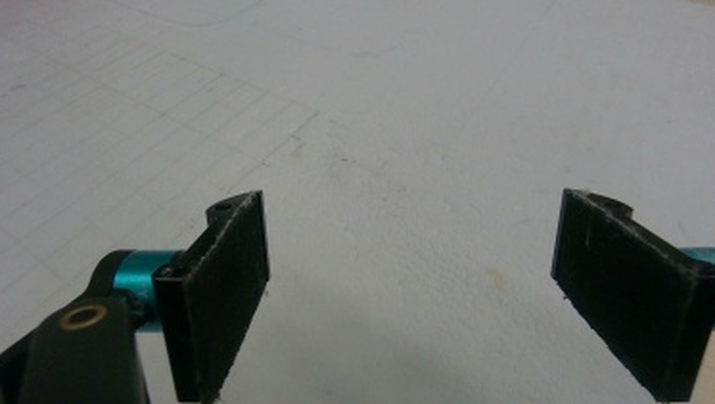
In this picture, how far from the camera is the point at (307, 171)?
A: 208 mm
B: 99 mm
A
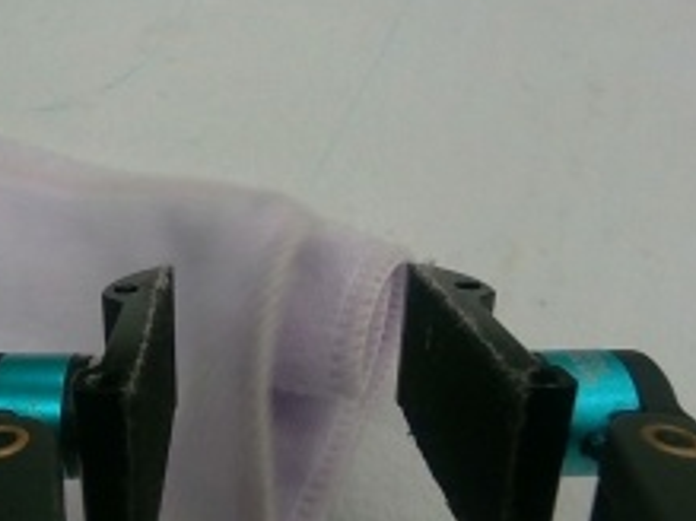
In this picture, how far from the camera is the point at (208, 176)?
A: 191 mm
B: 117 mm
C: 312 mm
A
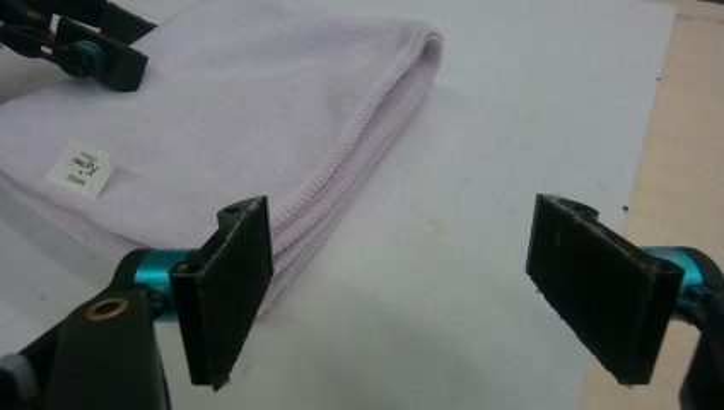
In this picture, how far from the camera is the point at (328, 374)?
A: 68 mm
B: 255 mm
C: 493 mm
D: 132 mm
D
